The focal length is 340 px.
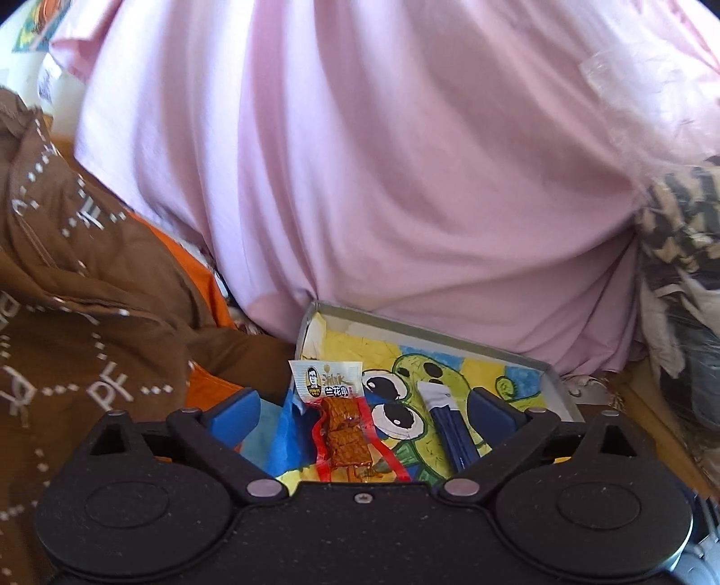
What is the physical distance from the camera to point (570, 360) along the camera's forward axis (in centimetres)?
44.3

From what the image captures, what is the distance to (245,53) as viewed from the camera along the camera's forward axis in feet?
0.819

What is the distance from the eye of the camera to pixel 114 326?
172mm

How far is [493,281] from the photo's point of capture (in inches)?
15.06

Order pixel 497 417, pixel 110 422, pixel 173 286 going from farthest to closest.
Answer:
pixel 173 286, pixel 497 417, pixel 110 422

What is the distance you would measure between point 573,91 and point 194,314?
1.691ft

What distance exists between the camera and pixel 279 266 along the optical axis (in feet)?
1.109

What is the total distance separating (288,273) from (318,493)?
30.2 cm

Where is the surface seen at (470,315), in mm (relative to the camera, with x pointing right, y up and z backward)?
(130, -5, -399)

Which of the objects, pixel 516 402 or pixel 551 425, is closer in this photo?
pixel 551 425

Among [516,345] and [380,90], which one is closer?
[380,90]

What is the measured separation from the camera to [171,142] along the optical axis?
26.5cm

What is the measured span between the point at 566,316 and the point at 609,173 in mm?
221

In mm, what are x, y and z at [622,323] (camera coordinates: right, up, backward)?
(422, -21, -433)

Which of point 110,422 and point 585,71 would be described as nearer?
point 110,422

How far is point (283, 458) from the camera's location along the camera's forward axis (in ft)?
0.663

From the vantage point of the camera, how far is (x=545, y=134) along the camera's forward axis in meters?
0.329

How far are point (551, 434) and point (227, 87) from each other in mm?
342

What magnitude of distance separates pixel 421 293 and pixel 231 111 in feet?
0.902

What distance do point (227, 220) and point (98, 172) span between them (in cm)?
15.8

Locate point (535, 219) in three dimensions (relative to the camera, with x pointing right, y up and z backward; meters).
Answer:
(0.214, 0.114, -0.372)

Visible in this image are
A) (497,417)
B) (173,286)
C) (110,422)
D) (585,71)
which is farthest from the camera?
(585,71)

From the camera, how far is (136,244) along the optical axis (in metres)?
0.210
